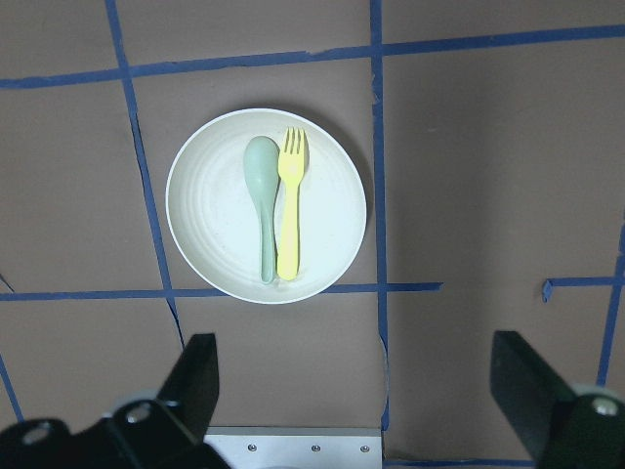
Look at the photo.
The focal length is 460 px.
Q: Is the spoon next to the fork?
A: Yes, the spoon is lying right next to the fork.
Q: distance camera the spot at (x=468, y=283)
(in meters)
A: approximately 0.481 metres
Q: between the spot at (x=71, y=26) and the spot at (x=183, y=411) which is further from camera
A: the spot at (x=71, y=26)
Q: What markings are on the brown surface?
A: The brown surface is marked with lines of blue tape that form a rough grid.
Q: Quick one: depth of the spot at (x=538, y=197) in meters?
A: approximately 0.443 metres
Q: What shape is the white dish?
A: The white dish is round.
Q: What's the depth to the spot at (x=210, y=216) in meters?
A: approximately 0.481 metres
